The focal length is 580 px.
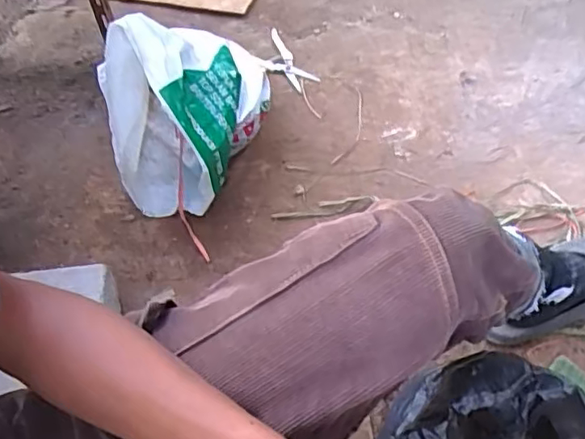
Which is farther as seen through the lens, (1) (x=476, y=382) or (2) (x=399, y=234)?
(1) (x=476, y=382)

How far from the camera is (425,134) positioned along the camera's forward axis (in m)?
1.051

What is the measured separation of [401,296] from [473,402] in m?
0.230

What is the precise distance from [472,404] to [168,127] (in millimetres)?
593

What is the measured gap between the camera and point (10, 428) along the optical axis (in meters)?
0.453

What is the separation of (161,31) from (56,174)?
13.07 inches

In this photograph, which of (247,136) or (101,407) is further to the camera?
(247,136)

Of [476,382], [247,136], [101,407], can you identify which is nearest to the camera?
[101,407]

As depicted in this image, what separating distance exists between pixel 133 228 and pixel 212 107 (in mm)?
243

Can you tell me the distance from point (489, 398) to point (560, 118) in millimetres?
692

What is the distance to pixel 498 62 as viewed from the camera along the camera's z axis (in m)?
1.150

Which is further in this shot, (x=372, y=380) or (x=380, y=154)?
(x=380, y=154)

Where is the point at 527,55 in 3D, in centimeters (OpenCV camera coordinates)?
(46.5, -32.5, 116.8)

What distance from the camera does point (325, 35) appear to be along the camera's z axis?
3.952 feet

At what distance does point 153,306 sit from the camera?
0.452m

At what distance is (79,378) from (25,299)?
0.069 m

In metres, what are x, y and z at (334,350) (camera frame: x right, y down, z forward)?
(0.027, 0.087, 0.385)

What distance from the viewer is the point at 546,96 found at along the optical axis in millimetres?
1100

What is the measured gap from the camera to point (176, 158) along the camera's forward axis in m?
0.943

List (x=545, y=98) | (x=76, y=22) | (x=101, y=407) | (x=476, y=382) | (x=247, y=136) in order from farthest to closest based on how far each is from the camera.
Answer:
1. (x=76, y=22)
2. (x=545, y=98)
3. (x=247, y=136)
4. (x=476, y=382)
5. (x=101, y=407)

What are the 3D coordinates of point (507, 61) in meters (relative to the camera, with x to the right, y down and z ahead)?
(0.423, -0.310, 1.156)

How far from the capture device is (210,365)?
406 millimetres

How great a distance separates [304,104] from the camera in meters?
1.096
